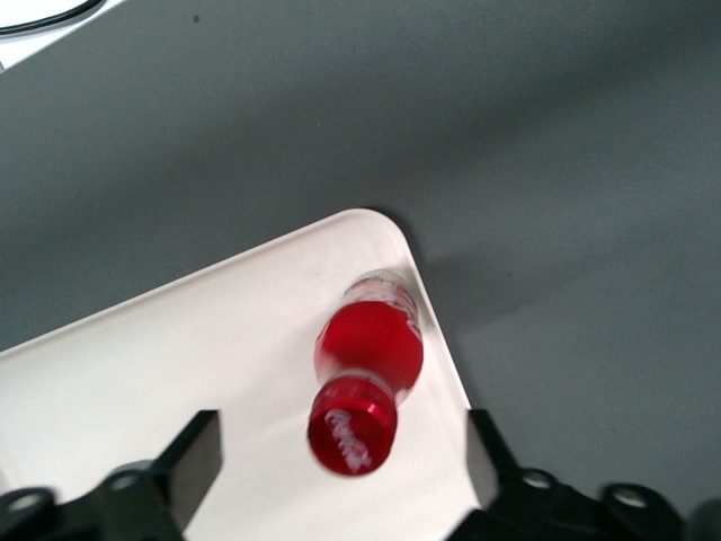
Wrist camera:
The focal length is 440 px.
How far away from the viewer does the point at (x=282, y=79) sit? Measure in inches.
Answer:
approximately 11.6 in
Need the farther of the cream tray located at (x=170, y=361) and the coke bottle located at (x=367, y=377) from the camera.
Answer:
the cream tray
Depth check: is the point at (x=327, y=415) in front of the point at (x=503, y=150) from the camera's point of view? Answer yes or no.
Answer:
yes
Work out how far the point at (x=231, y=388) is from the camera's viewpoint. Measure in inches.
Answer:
approximately 12.6 in
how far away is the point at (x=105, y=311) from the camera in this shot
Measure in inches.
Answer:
approximately 12.5 in
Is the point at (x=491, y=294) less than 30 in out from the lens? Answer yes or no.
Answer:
yes
